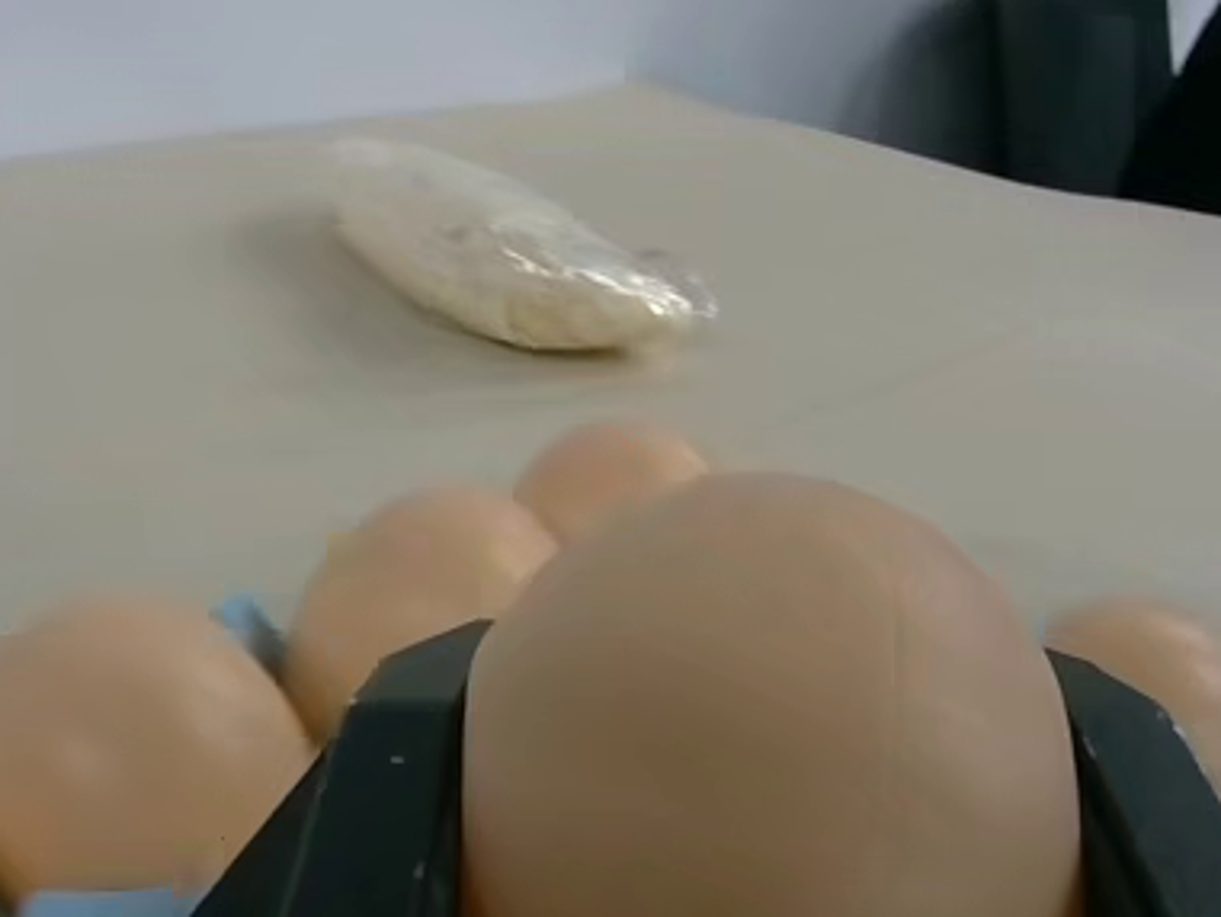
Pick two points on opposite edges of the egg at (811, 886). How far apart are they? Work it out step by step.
Real span ≈ 3.3 cm
Edge pixels: (466, 886), (1078, 886)
Span in the image = 1078 − 466 = 612 px
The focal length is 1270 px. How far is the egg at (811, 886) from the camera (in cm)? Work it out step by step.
Distance = focal length × real span ÷ span in the image = 1270 × 3.3 ÷ 612 = 6.8 cm
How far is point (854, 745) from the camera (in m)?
0.064
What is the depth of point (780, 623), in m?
0.068
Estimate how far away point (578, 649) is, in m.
0.070
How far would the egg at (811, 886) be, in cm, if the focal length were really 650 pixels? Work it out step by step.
Distance = focal length × real span ÷ span in the image = 650 × 3.3 ÷ 612 = 3.5 cm
